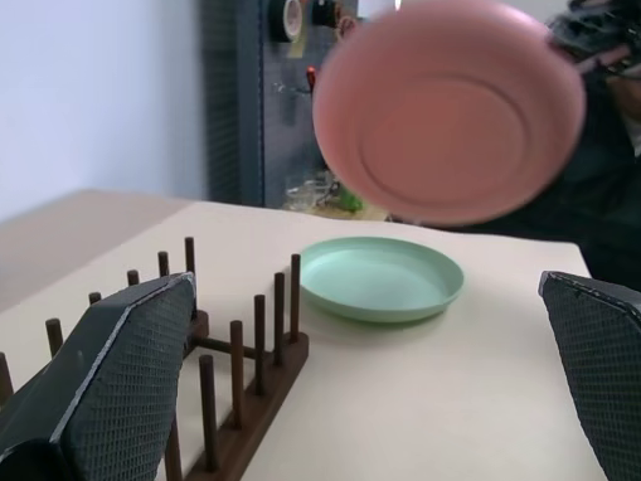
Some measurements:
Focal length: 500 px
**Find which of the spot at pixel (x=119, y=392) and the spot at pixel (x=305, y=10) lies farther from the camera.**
The spot at pixel (x=305, y=10).

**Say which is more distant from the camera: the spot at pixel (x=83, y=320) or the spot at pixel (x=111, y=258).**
The spot at pixel (x=111, y=258).

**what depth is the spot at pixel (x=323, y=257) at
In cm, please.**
~55.9 cm.

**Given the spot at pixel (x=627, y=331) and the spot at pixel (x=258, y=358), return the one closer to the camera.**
The spot at pixel (x=627, y=331).

